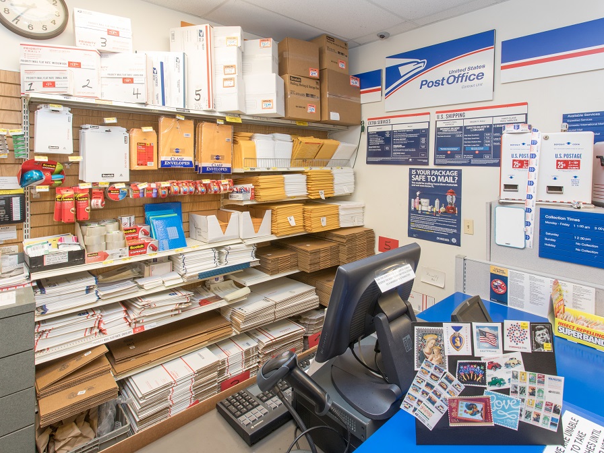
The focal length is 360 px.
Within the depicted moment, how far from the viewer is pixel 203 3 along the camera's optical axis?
2.53 meters

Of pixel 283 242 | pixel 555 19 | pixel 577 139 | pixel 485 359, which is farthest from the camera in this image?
pixel 283 242

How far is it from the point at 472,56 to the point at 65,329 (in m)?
3.25

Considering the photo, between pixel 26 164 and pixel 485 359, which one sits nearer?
pixel 485 359

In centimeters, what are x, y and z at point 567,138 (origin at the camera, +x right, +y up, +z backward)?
(140, 46, -185)

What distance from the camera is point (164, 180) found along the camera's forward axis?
2.68 meters

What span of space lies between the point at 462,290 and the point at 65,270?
233cm

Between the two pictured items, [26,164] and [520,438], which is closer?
[520,438]

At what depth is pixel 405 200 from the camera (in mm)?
3181

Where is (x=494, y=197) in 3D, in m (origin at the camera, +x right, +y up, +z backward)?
(1.43, 0.21, -2.61)

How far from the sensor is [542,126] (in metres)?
2.35

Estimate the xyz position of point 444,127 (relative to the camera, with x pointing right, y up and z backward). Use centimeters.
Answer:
(115, 80, -286)

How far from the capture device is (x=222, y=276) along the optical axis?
289 centimetres

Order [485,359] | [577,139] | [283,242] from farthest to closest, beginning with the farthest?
[283,242] → [577,139] → [485,359]

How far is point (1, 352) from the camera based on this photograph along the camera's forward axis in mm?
1569

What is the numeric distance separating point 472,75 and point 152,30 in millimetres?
2347

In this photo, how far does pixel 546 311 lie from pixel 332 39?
2661 millimetres

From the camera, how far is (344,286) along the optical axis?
3.79ft

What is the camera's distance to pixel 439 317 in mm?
1922

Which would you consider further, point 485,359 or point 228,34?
point 228,34

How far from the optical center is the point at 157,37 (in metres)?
2.57

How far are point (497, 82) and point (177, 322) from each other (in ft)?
9.73

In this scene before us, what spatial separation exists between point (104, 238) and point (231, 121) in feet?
3.88
